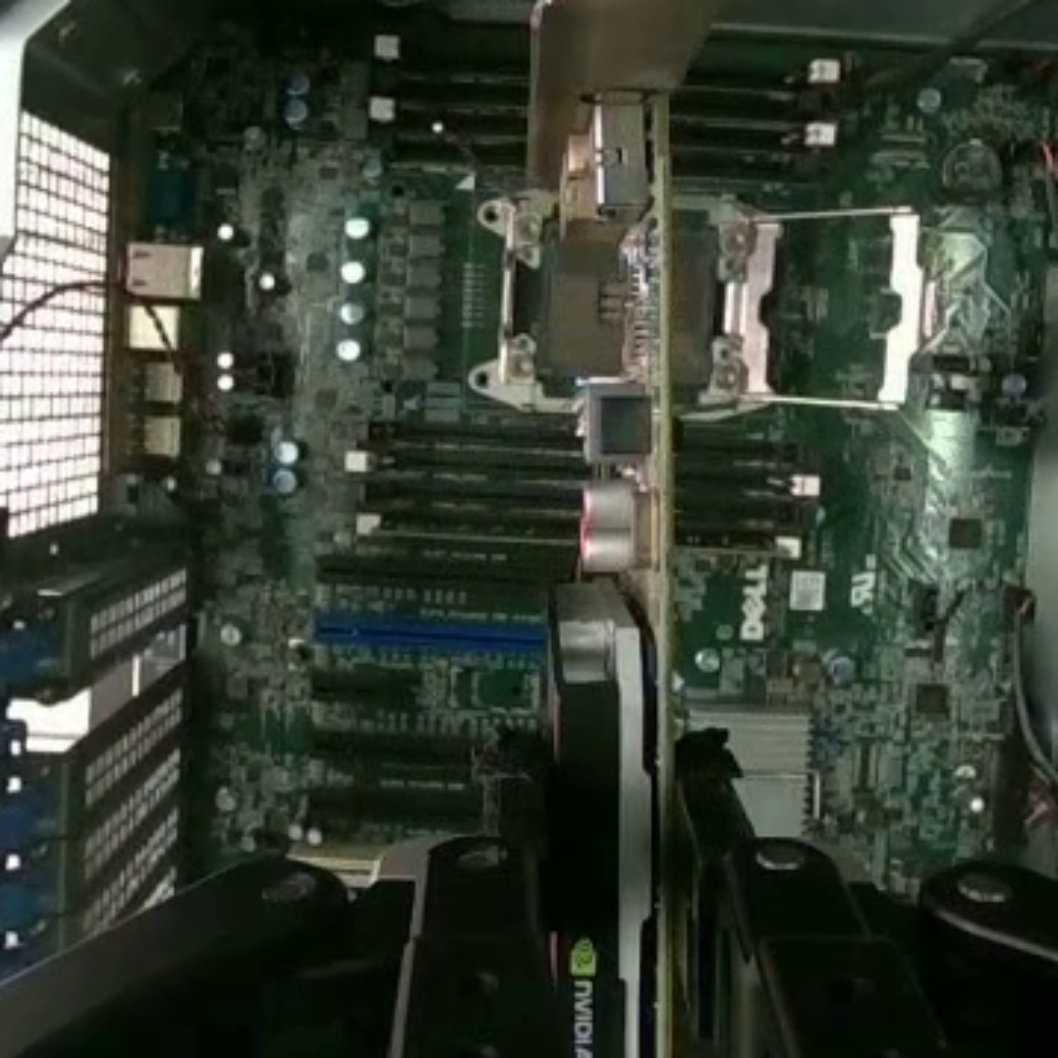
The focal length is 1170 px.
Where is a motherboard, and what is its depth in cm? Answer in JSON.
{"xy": [384, 369], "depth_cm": 39.6}
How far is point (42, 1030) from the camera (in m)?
0.079
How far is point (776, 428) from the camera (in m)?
0.395
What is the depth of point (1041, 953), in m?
0.092
